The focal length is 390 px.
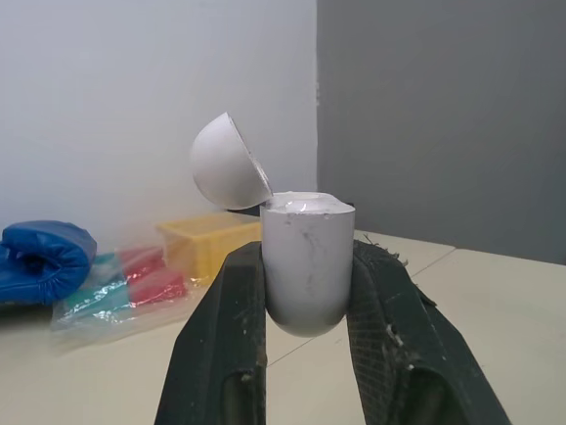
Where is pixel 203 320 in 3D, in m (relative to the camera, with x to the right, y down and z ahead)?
(-0.014, 0.019, 0.068)

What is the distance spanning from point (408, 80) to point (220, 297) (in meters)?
0.86

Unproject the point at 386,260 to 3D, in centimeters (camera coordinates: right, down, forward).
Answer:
(2.2, 1.0, 8.0)

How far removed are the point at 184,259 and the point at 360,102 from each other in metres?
0.58

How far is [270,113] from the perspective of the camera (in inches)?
34.24

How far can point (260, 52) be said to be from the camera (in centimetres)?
82.9

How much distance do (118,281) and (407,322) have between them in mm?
479

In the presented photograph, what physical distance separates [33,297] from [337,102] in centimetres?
76.6

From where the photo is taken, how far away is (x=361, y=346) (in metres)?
0.08

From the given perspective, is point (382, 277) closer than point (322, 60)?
Yes

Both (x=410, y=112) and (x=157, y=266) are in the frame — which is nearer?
(x=157, y=266)

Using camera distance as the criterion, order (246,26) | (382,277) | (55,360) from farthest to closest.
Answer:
(246,26) > (55,360) > (382,277)

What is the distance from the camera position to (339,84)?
93.2cm

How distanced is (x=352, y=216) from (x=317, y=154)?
3.089 ft

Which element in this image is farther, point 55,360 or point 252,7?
point 252,7

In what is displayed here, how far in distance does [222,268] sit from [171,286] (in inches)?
17.21

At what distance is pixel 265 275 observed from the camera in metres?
0.09

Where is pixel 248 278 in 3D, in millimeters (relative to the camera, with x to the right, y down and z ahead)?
(-7, 13, 76)

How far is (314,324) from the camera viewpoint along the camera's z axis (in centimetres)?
8.2

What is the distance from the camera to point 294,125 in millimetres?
930

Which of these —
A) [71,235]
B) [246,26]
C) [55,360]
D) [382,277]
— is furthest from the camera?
[246,26]

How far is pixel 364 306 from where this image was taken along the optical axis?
0.07m

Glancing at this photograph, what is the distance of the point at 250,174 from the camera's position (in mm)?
82
